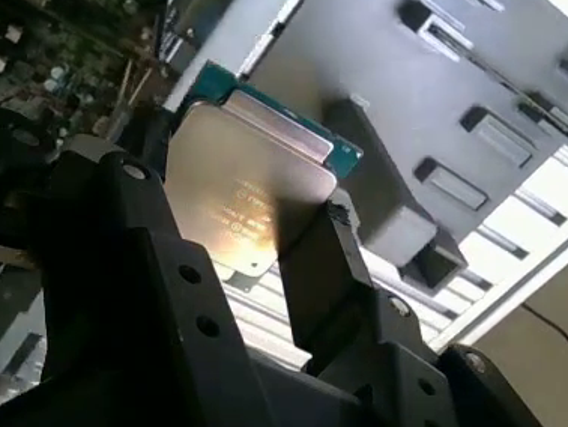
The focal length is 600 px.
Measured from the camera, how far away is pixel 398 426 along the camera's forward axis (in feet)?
0.277

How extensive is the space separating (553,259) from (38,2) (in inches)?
17.47

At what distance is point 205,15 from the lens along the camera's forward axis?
22.8 centimetres

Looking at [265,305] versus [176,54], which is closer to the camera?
[176,54]

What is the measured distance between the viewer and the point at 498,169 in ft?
1.469

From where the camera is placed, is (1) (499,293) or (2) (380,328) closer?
(2) (380,328)

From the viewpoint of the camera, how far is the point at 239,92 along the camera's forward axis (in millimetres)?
131

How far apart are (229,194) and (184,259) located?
5.7 centimetres

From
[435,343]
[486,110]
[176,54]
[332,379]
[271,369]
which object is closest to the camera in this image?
[271,369]

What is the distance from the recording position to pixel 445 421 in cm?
9.1

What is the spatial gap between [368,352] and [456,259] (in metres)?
0.352

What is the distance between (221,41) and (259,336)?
36.5cm

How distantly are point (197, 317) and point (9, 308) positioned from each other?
30.0 cm

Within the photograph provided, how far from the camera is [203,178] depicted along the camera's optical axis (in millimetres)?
140

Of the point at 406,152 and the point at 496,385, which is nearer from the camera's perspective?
the point at 496,385

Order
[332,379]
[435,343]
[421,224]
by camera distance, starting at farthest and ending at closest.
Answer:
[435,343], [421,224], [332,379]

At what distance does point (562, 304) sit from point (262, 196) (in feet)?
5.728

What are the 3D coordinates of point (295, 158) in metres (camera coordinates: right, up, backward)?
(0.002, 0.013, -0.141)

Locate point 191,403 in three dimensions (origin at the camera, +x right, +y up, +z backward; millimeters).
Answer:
(-10, -21, -65)

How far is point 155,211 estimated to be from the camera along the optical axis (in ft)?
0.326

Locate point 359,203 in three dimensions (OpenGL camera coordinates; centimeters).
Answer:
(3.9, 0.5, -32.0)

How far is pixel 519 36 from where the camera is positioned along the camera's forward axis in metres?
0.395

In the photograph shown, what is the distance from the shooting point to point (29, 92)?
13.76 inches
